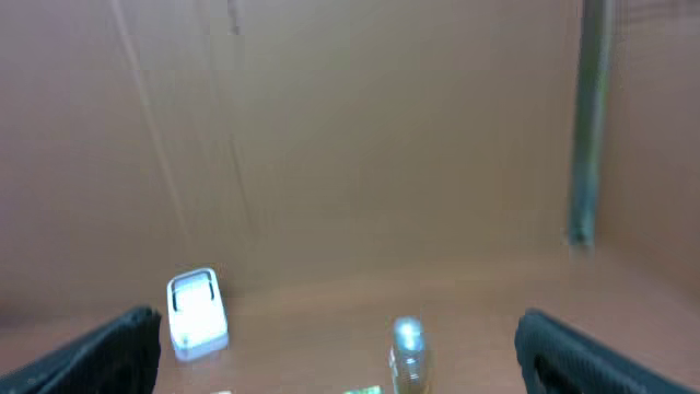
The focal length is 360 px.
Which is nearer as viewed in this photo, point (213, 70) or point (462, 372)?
point (462, 372)

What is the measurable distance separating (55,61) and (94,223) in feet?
1.016

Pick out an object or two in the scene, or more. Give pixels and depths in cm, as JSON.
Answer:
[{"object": "bottle", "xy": [407, 350], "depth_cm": 35.1}, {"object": "scanner", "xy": [198, 312], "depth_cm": 63.4}]

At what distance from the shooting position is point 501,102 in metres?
0.659

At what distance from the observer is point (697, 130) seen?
1.736 ft

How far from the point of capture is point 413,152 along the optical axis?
68.3 centimetres

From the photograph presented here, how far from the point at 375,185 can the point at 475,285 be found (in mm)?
284

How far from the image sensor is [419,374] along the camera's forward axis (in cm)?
34.8

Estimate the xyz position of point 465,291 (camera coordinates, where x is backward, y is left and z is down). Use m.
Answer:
(-0.696, -0.233, 0.189)

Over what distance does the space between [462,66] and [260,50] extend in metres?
0.361

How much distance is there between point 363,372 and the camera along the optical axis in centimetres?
53.4

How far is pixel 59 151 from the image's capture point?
2.207 feet

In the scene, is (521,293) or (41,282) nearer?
(521,293)

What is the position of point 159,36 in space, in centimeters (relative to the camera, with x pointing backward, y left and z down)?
(-61.6, 32.9, -27.8)

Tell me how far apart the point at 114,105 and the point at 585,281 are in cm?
94.2

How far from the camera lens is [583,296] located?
0.630 meters

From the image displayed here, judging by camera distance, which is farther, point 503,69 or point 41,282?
point 41,282

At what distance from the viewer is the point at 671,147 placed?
0.571 meters
